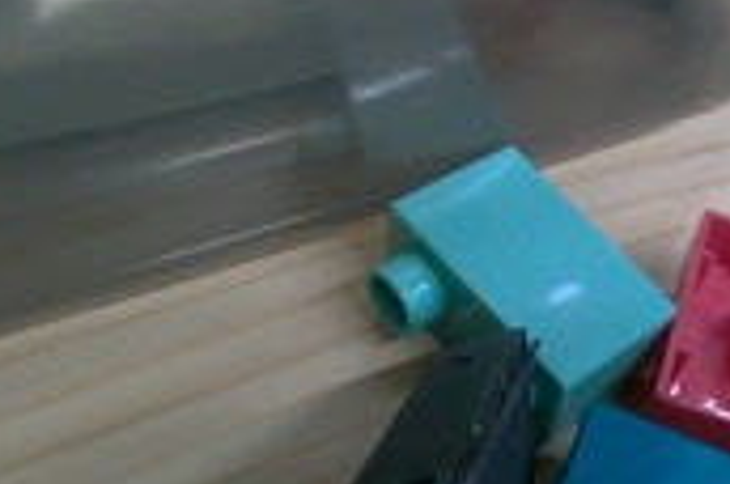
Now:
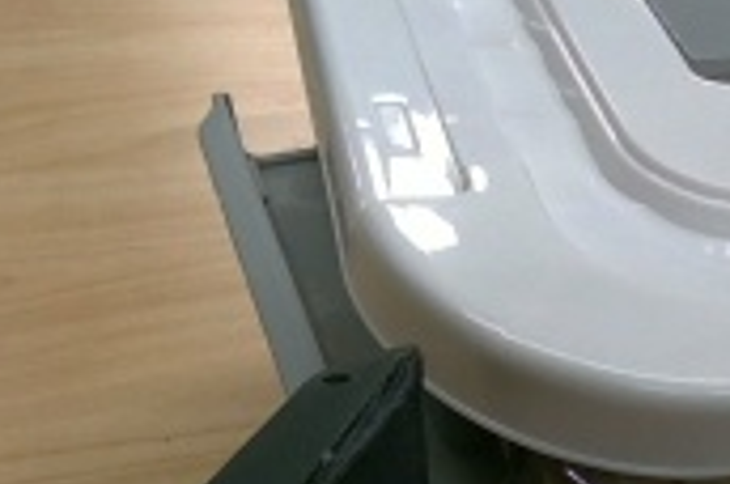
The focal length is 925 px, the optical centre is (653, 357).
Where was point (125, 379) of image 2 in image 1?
out of view
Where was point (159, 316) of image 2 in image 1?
out of view
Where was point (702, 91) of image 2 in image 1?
out of view
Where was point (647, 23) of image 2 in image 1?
out of view
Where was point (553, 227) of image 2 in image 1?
out of view
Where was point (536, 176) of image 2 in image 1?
out of view
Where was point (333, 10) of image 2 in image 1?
out of view
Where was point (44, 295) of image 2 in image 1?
out of view
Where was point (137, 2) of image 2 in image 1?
out of view
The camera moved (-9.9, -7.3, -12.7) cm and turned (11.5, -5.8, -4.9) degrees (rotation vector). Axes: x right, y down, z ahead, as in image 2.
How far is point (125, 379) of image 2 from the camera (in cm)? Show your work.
Same point in image 1: out of view, so can't triangulate
Depth by eye ≈ 24.6 cm
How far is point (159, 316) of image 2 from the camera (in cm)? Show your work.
Same point in image 1: out of view, so can't triangulate
Depth by eye ≈ 26.3 cm
